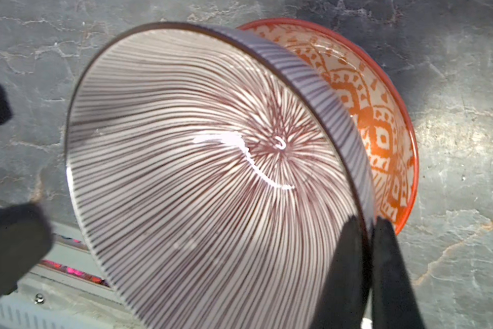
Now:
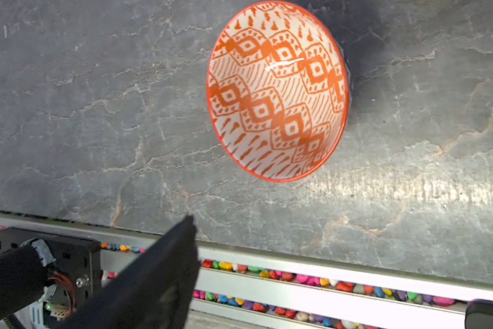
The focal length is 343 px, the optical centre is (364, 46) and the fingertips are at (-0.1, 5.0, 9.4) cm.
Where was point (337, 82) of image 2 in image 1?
[374, 129]
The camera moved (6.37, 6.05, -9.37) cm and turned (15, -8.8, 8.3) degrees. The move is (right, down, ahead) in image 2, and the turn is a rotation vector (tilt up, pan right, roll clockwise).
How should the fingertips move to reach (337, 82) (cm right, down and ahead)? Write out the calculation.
Same point in image 1: (374, 129)
Lens distortion: small
Without the rotation = (374, 129) rotated by (-15, 8.8, -8.3) degrees = (452, 229)
Shift in y = 229 - 82 = 147 px
Pixels from centre = 229 - 46 = 183 px
Depth = (focal length × move down - pixels from centre × move ahead) / shift = (343 × 6.05 - 183 × (-9.37)) / 147 = (2075.15 - (-1714.71)) / 147 = 3789.86 / 147 = 25.8 cm
Right of the camera = (x - centre x) × depth / focal length = (337 - 364) × 25.8 / 343 = -2.0 cm
Down from the camera = (y - centre y) × depth / focal length = (82 - 46) × 25.8 / 343 = 2.7 cm
Offset = (right, down, depth) - fingertips = (-2.0, 2.7, 25.8) - (-0.1, 5.0, 9.4) = (-1.9, -2.3, 16.4) cm
Is that point where the fingertips would close? no
